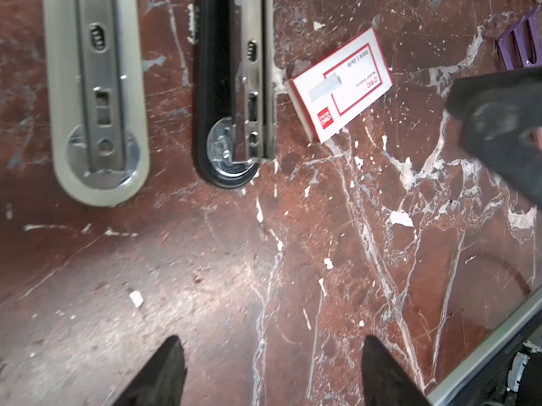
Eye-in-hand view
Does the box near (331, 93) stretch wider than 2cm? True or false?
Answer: True.
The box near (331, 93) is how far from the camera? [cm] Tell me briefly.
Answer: Measured from the camera, the box near (331, 93) is 19.4cm away.
